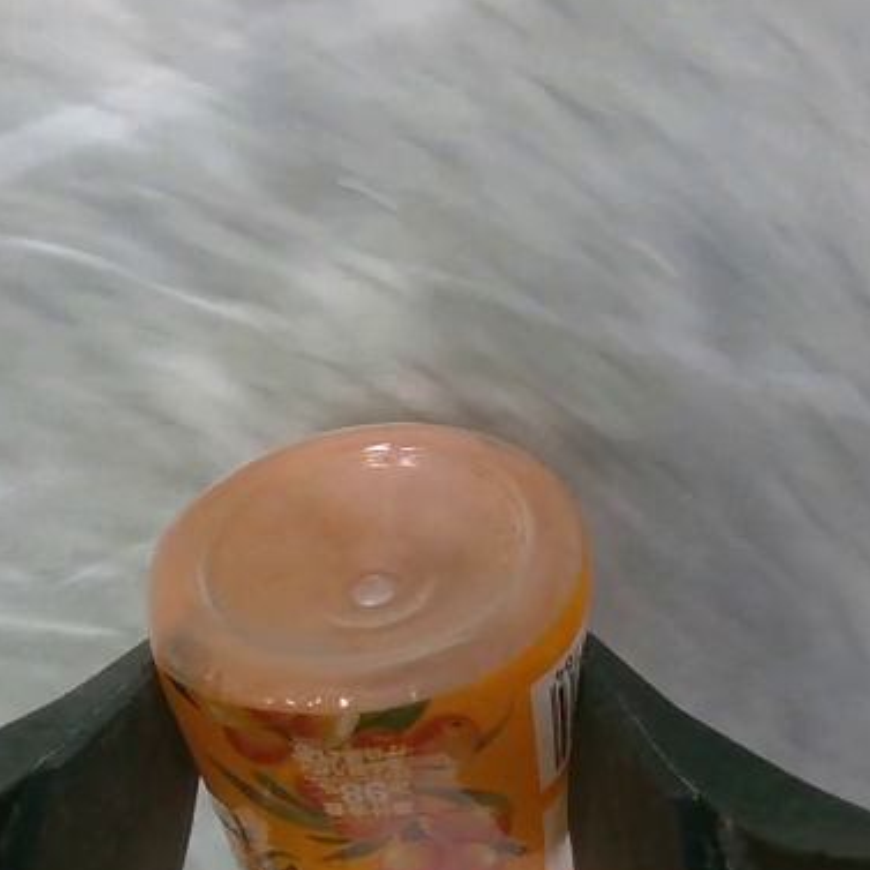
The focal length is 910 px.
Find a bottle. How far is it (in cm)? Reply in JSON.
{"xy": [375, 594], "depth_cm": 12.4}
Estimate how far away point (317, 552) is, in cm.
13.1
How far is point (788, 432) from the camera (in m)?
0.164
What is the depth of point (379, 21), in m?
0.135
